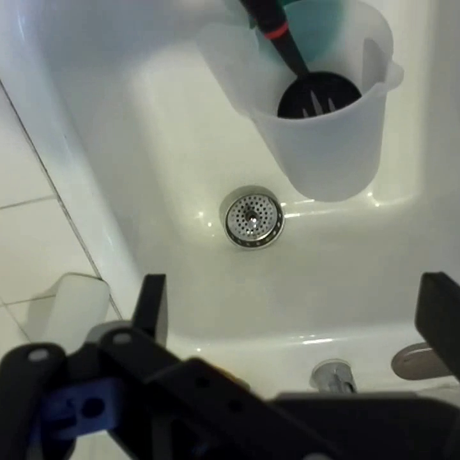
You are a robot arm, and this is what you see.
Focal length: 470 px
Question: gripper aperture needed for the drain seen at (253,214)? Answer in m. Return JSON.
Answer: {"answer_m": 0.079}

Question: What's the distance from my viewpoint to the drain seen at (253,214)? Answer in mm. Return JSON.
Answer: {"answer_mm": 636}

